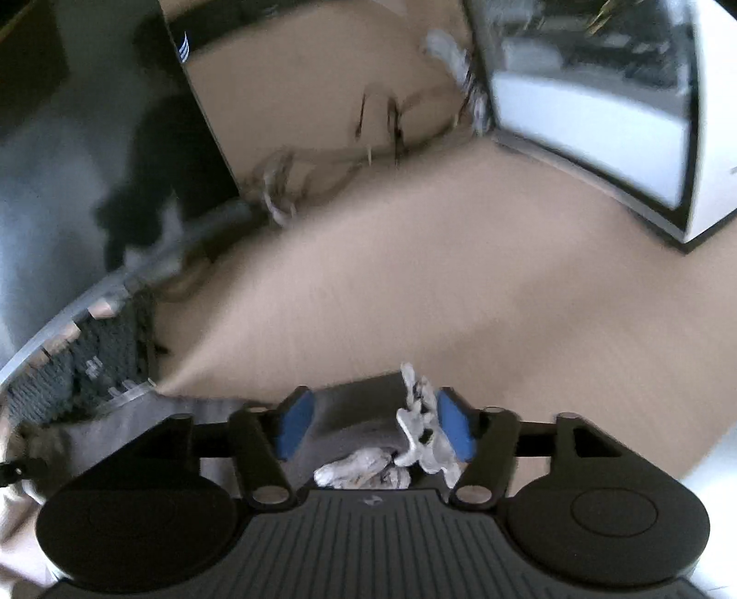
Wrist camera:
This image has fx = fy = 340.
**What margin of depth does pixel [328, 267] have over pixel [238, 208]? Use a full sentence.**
The additional distance from the camera to pixel [328, 267], beyond pixel [238, 208], is 5.6 centimetres.

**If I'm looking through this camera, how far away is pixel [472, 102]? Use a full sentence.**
The range from the camera to pixel [472, 102] is 46.9 centimetres.

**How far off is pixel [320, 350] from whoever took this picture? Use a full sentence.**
The camera is separated from pixel [320, 350] by 28.7 centimetres.

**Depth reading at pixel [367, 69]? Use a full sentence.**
The depth of pixel [367, 69] is 42.1 centimetres.

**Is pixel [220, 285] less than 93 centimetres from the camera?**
yep

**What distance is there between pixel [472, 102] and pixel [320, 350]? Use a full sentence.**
From pixel [472, 102] to pixel [320, 350] it is 46.2 centimetres.

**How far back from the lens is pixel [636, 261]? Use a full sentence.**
Measured from the camera, pixel [636, 261] is 24.2 centimetres away.

